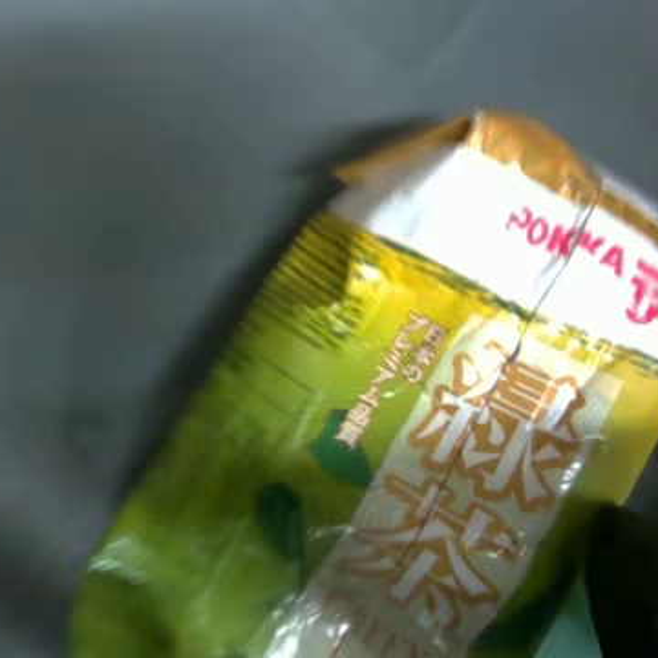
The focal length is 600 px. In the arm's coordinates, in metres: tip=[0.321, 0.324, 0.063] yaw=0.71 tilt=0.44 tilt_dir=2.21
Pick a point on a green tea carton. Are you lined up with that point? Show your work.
Green tea carton: pixel (446, 403)
Going straight down, the gripper lands at: (259, 540)
Offset right in the picture ~ 0.027 m
Offset up in the picture ~ 0.023 m
Picture right, in the arm's axes = (cos(yaw), sin(yaw)) = (cos(0.71), sin(0.71)) = (0.758, 0.652)
Picture up, in the arm's axes = (-sin(yaw), cos(yaw)) = (-0.652, 0.758)
Move = offset right * picture right + offset up * picture up = 0.027 * (0.758, 0.652) + 0.023 * (-0.652, 0.758) = (0.005, 0.035) m
Goal = tip + move = (0.321, 0.324) + (0.005, 0.035) = (0.326, 0.359) m
Distance to move = sqrt(0.005**2 + 0.035**2) = 0.035 m
Lined up (within 0.02 m)? 0.035 >= 0.02, so no
